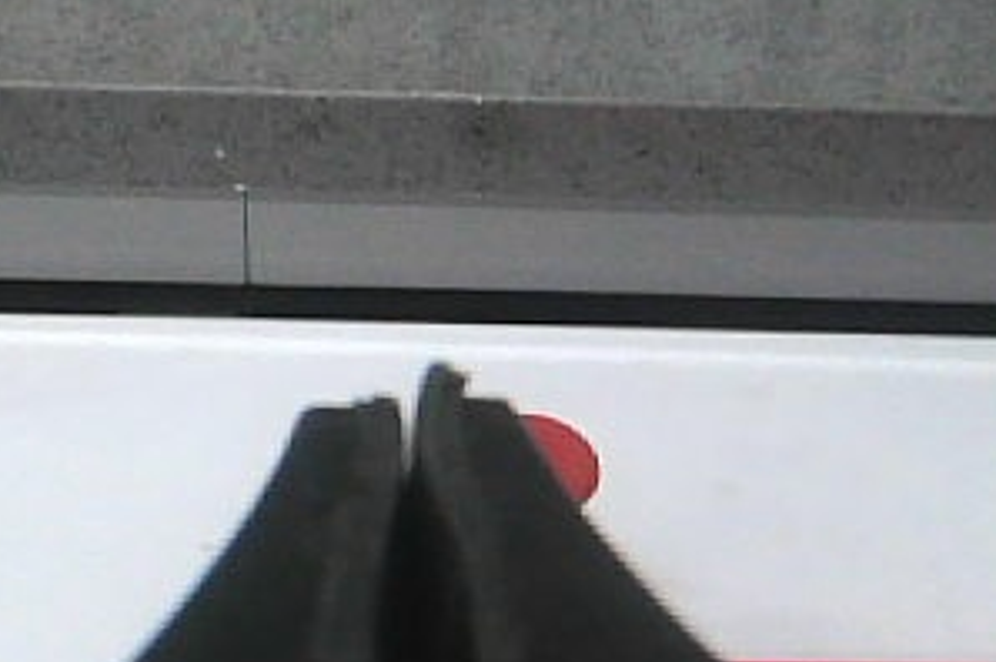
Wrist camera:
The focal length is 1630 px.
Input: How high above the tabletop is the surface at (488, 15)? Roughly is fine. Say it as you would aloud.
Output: four inches
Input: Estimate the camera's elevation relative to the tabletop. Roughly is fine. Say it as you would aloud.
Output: fourteen inches
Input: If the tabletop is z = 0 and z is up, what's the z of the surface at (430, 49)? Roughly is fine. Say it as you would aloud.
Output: four inches
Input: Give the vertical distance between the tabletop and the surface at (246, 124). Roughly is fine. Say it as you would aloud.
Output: three inches
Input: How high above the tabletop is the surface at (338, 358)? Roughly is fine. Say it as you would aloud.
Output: zero inches
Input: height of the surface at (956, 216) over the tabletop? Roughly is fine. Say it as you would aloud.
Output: two inches
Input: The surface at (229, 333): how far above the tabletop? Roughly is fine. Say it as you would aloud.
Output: zero inches
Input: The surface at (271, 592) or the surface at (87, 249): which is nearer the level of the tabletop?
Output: the surface at (87, 249)
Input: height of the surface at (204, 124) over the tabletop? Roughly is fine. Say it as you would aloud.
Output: three inches
